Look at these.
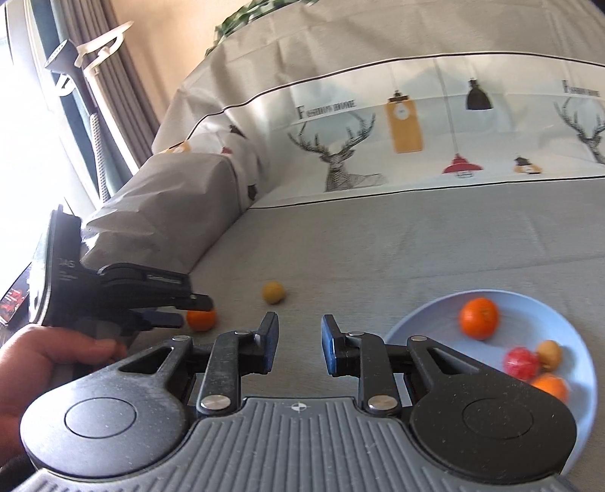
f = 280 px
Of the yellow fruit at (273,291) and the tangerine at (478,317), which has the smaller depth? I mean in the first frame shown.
tangerine
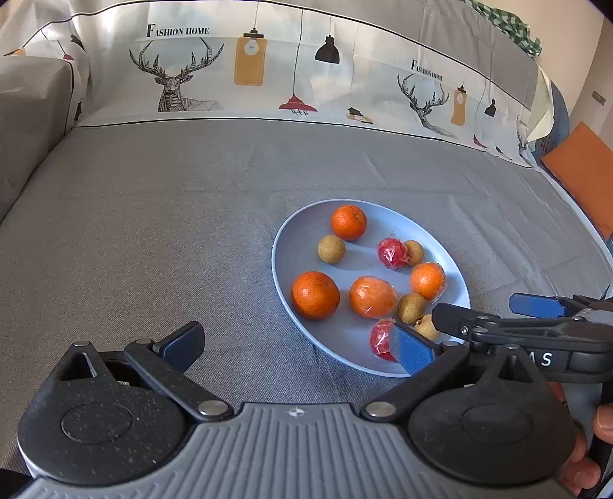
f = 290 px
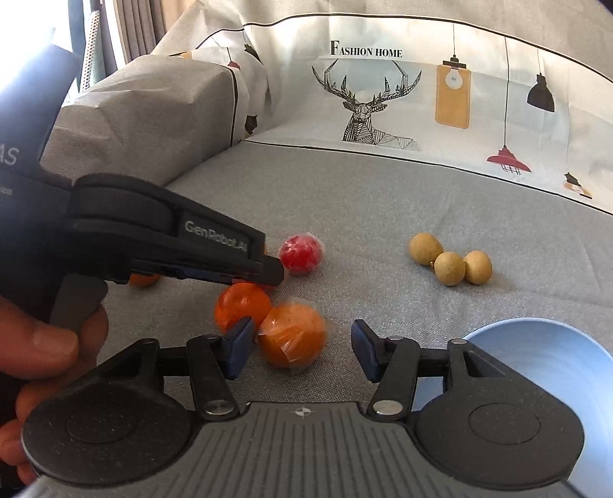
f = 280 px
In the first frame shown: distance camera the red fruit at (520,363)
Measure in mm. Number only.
156
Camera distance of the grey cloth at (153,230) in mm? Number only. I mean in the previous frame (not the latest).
256
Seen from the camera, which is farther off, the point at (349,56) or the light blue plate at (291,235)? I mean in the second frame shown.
point at (349,56)
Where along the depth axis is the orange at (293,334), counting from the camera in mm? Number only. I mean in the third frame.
149
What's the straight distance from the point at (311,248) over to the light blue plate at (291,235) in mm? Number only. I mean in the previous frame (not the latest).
25
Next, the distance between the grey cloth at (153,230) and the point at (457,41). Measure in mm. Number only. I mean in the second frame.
889
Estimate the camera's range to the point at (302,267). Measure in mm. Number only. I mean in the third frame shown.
215
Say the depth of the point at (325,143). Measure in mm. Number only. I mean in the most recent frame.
424
